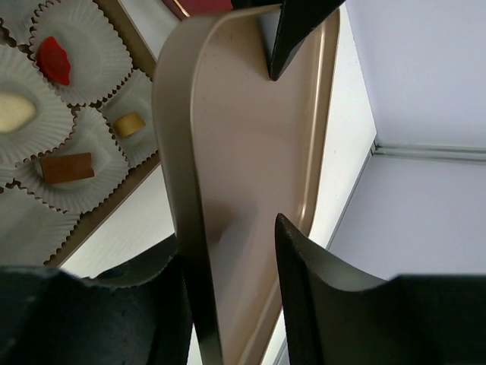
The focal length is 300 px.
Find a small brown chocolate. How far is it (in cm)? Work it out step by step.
Location: (71, 167)
Endpoints: (65, 156), (69, 181)
Size in pixels = √((69 - 65)² + (181 - 156)²) = 25 px
Actual size ≈ 2.0 cm
Distance = focal length · actual size / size in pixels = 300 · 2.0 / 25 = 24.0 cm
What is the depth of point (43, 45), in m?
0.212
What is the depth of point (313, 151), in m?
0.259
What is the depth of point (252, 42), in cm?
10.9
